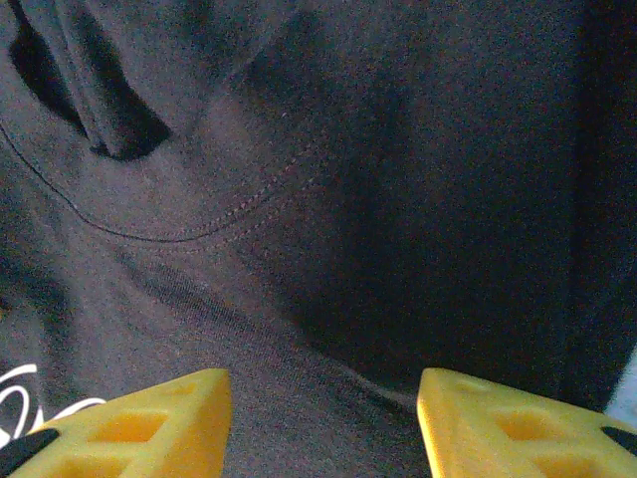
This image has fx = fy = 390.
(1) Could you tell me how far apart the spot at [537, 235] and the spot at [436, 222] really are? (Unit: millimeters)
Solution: Between the spot at [537, 235] and the spot at [436, 222], the distance is 20 millimeters.
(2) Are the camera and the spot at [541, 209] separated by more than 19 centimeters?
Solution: No
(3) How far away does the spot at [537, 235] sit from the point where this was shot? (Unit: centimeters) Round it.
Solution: The spot at [537, 235] has a depth from the camera of 8 centimeters.
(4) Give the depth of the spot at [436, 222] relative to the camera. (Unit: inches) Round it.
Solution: Seen from the camera, the spot at [436, 222] lies at a depth of 3 inches.
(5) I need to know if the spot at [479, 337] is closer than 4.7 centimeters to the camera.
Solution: No
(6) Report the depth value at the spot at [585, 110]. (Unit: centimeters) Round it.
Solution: The depth of the spot at [585, 110] is 7 centimeters.
